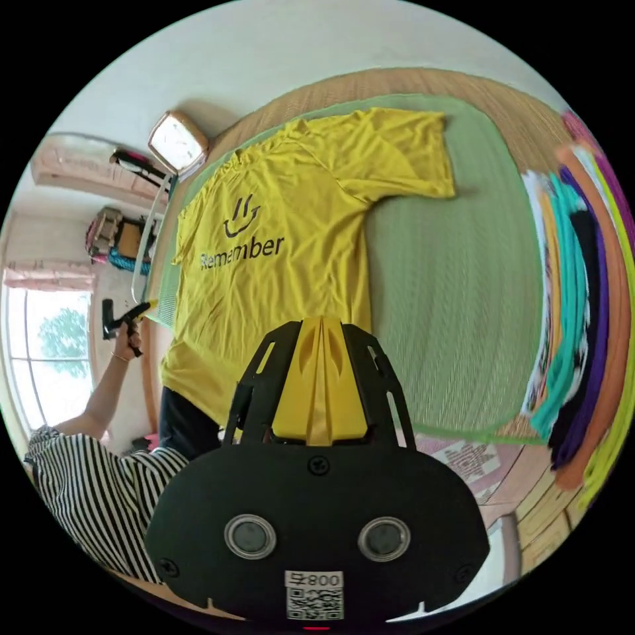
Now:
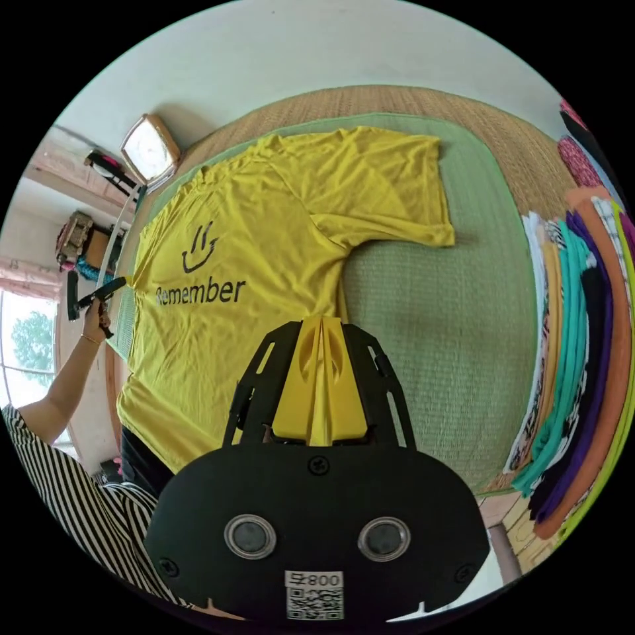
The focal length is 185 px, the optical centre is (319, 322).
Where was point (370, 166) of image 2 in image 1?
[384, 140]
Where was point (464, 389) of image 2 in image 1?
[474, 317]
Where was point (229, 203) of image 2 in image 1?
[267, 177]
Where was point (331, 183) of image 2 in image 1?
[353, 155]
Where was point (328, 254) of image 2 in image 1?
[353, 208]
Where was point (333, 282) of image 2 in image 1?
[356, 229]
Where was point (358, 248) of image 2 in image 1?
[377, 202]
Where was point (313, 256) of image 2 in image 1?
[340, 211]
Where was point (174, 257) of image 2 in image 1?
[216, 227]
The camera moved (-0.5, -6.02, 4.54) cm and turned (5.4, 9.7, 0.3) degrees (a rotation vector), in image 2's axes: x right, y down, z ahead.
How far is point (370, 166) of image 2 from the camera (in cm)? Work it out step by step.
Match in image 1: (384, 140)
Lens distortion: too large to triangulate
Depth ≈ 20.8 cm
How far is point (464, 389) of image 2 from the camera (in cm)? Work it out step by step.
Match in image 1: (474, 317)
Lens distortion: too large to triangulate
Depth ≈ 15.3 cm
